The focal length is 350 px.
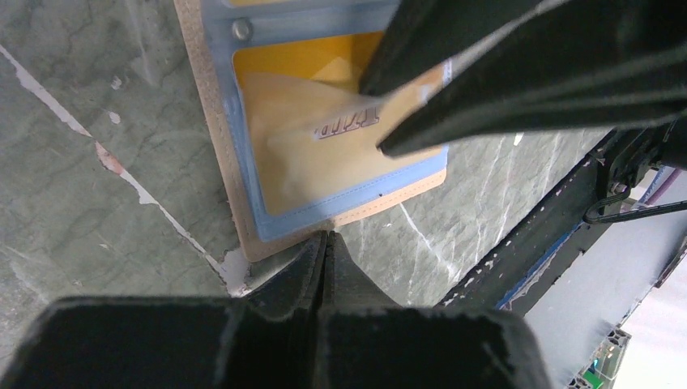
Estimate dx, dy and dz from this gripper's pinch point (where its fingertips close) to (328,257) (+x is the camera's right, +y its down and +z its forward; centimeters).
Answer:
(0.2, 0.2, -3.9)

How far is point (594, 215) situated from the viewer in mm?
316

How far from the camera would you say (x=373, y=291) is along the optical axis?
8.4cm

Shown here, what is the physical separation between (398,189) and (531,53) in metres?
0.10

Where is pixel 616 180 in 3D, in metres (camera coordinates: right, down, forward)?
(0.240, -0.014, 0.303)

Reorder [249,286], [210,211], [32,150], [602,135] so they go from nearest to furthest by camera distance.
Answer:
[32,150], [210,211], [249,286], [602,135]

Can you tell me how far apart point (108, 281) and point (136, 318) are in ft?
0.32

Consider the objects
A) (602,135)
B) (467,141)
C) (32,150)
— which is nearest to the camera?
(32,150)

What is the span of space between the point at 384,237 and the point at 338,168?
0.05 meters

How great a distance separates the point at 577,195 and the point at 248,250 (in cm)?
28.2

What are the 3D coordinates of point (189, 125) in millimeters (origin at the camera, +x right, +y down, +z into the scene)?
(-46, -22, 106)

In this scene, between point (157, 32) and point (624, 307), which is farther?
point (624, 307)

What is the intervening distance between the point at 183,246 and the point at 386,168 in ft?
0.28

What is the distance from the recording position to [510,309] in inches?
11.14

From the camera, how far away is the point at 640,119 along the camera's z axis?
9.2cm

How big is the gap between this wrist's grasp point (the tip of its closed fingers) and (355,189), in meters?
0.02

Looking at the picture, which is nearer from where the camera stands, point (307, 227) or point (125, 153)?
point (125, 153)

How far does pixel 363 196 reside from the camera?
5.97 inches

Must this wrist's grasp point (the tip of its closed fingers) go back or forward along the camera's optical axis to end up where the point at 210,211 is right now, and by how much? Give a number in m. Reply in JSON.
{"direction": "back", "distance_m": 0.029}

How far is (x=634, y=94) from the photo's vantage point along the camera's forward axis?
0.08m

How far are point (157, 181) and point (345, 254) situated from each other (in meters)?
0.06

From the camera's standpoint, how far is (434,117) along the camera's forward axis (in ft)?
0.30

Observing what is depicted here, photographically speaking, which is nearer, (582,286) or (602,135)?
(602,135)

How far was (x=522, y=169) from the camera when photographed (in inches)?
8.88

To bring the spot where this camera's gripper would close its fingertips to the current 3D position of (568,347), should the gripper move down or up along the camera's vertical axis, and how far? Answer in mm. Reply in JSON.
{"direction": "down", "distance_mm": 192}

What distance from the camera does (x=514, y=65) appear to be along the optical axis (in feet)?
0.22

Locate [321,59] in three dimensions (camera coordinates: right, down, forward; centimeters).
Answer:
(-0.7, -4.5, 11.6)
